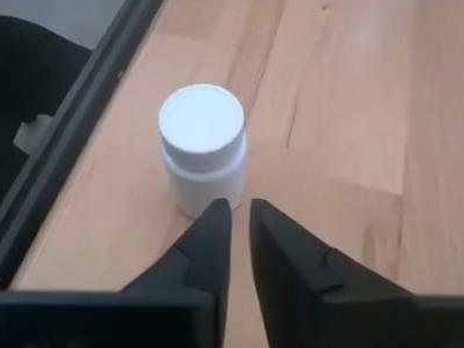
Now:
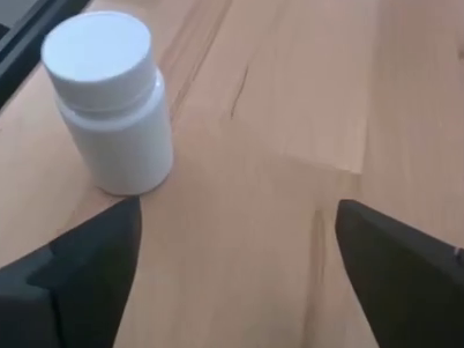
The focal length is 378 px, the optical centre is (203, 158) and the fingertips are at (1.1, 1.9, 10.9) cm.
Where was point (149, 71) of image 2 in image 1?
[239, 139]
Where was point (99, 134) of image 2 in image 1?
[195, 183]
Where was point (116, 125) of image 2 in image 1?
[210, 177]
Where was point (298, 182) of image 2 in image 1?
[348, 203]
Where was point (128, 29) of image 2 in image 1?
[222, 103]
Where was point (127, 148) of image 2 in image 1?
[216, 192]
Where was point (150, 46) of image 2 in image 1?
[241, 121]
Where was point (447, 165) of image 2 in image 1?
out of view
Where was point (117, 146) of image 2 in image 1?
[208, 190]
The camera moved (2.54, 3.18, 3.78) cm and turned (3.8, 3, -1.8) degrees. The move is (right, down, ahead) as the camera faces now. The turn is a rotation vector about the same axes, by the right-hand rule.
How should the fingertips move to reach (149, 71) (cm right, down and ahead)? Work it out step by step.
Same point in image 1: (239, 139)
Lens distortion: small
Corrected for the turn = (239, 139) rotated by (-3.8, -3, 1.8) degrees = (219, 165)
Disparity in y = 165 - 71 = 94 px
Pixels from centre = 165 - 158 = 7 px
Depth = (focal length * move down - pixels from centre * move ahead) / disparity = (378 * 3.18 - 7 * 3.78) / 94 = (1202.04 - 26.46) / 94 = 1175.58 / 94 = 12.5 cm
Right of the camera = (x - centre x) * depth / focal length = (149 - 203) * 12.5 / 378 = -1.8 cm
Down from the camera = (y - centre y) * depth / focal length = (71 - 158) * 12.5 / 378 = -2.9 cm
Offset = (right, down, depth) - fingertips = (-1.8, -2.9, 12.5) - (1.1, 1.9, 10.9) = (-2.9, -4.8, 1.6) cm
Would closing now pinch that exact spot? no
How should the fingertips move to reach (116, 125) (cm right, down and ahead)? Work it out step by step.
Same point in image 1: (210, 177)
Lens distortion: small
Corrected for the turn = (210, 177) rotated by (-3.8, -3, 1.8) degrees = (189, 202)
Disparity in y = 202 - 125 = 77 px
Pixels from centre = 202 - 158 = 44 px
Depth = (focal length * move down - pixels from centre * move ahead) / disparity = (378 * 3.18 - 44 * 3.78) / 77 = (1202.04 - 166.32) / 77 = 1035.72 / 77 = 13.5 cm
Right of the camera = (x - centre x) * depth / focal length = (116 - 203) * 13.5 / 378 = -3.1 cm
Down from the camera = (y - centre y) * depth / focal length = (125 - 158) * 13.5 / 378 = -1.2 cm
Offset = (right, down, depth) - fingertips = (-3.1, -1.2, 13.5) - (1.1, 1.9, 10.9) = (-4.2, -3.1, 2.6) cm
Would closing now pinch that exact spot? no
